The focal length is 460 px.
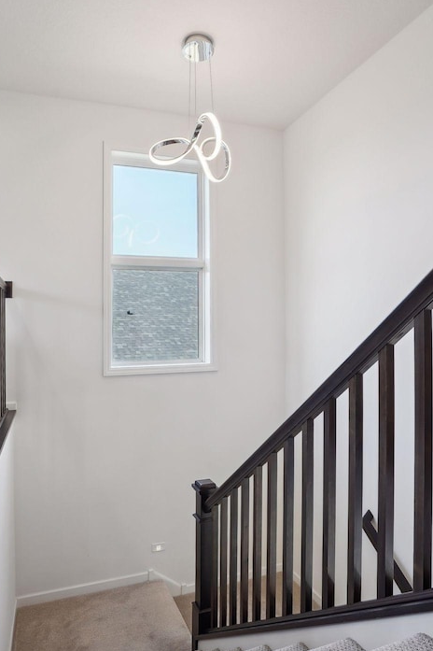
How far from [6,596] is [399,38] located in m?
3.77

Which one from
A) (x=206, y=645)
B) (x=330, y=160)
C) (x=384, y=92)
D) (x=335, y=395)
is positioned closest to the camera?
(x=335, y=395)

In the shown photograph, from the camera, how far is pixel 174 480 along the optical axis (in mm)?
3439

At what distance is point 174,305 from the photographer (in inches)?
141

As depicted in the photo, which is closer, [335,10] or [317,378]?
[335,10]

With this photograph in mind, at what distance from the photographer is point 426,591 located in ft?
3.54

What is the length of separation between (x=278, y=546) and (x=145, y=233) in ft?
9.17

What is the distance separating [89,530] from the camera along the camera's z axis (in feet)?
10.5

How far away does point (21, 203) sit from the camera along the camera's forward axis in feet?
10.1

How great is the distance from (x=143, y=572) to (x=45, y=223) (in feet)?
8.58

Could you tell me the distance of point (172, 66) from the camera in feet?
9.30

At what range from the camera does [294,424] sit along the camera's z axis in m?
1.54

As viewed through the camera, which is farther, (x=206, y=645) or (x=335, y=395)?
(x=206, y=645)

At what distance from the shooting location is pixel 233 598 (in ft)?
6.69

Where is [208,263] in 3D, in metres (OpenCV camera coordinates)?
(-0.07, -0.48, 3.59)

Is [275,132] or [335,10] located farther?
[275,132]

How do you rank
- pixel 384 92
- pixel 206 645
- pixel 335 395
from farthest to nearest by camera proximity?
pixel 384 92 > pixel 206 645 > pixel 335 395

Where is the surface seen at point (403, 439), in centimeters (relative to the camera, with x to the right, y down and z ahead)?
(101, 62, 253)

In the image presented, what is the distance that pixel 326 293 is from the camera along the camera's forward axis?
10.8ft

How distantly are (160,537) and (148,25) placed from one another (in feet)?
10.9

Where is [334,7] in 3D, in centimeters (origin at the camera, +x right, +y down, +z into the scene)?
(60, -162, 240)

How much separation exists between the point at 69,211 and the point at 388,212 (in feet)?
6.87

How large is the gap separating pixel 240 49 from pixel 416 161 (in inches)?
46.8
